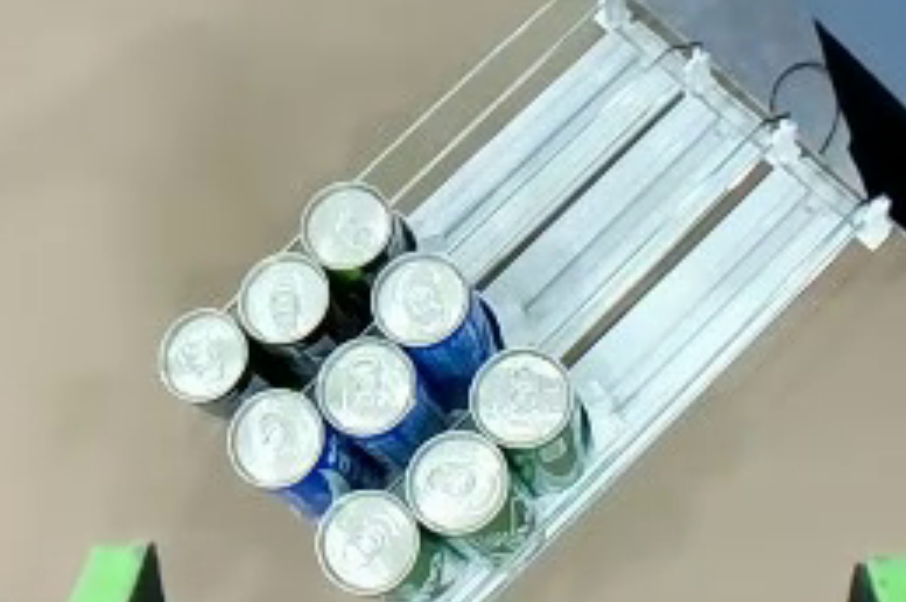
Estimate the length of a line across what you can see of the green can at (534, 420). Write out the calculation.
True span ≈ 4.5 cm
Edges: (502, 443), (576, 390)
Span in the image = √((576 - 502)² + (443 - 390)²) = 91 px
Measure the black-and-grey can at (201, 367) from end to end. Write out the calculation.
True span ≈ 5.1 cm
Edges: (174, 395), (239, 331)
Span in the image = √((239 - 174)² + (395 - 331)²) = 91 px
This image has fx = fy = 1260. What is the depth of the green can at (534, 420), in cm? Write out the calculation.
Depth = focal length × true span / span in the image = 1260 × 4.5 / 91 = 62.3 cm
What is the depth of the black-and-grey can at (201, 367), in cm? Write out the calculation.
Depth = focal length × true span / span in the image = 1260 × 5.1 / 91 = 70.6 cm
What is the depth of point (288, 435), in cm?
62.6
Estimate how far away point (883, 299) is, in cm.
74.4
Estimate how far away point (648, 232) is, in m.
0.782
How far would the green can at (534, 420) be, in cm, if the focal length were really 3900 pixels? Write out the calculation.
Depth = focal length × true span / span in the image = 3900 × 4.5 / 91 = 192.9 cm
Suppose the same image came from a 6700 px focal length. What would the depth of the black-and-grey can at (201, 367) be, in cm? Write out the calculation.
Depth = focal length × true span / span in the image = 6700 × 5.1 / 91 = 375.5 cm
